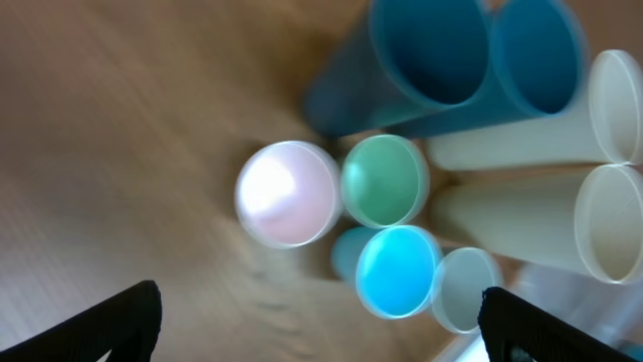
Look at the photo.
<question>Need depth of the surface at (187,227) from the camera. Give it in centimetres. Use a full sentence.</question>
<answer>Along the camera's viewing axis, the surface at (187,227) is 28.7cm out.</answer>
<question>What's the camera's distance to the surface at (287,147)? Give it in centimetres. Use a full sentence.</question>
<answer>The camera is separated from the surface at (287,147) by 23.8cm.</answer>
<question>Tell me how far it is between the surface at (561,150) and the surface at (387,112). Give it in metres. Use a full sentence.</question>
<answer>Measured in 3D, the distance from the surface at (561,150) to the surface at (387,112) is 0.149m.</answer>
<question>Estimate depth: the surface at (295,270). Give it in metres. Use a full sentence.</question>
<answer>The distance between the lens and the surface at (295,270) is 0.322m.</answer>
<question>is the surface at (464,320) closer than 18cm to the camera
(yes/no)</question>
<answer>no</answer>
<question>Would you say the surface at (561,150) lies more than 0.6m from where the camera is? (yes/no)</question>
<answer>no</answer>
